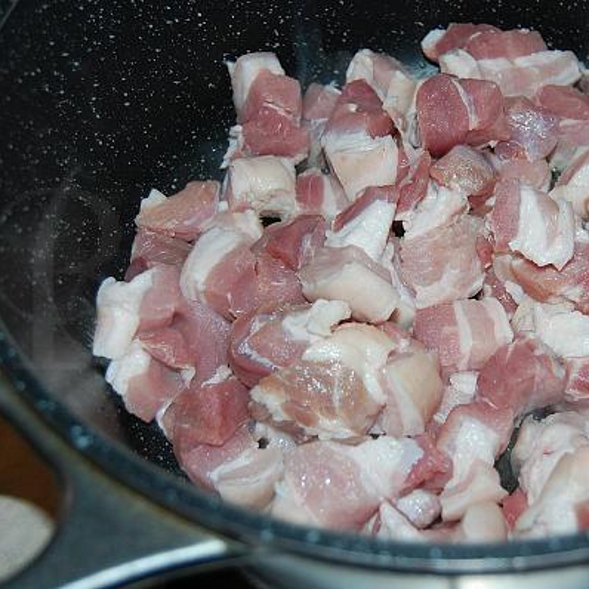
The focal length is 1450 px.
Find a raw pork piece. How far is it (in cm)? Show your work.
Location: (348, 480)
Edge pixels: (274, 500), (438, 455)
Size in pixels = sqrt((438 - 274)^2 + (500 - 455)^2) = 170 px
Real size: about 4.8 cm
Distance from the camera = focal length * real size / size in pixels = 1450 * 4.8 / 170 = 40.9 cm
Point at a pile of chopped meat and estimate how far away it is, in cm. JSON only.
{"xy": [455, 290], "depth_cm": 45.6}
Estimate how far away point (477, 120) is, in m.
0.47
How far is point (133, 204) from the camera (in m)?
0.48
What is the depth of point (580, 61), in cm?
51.8
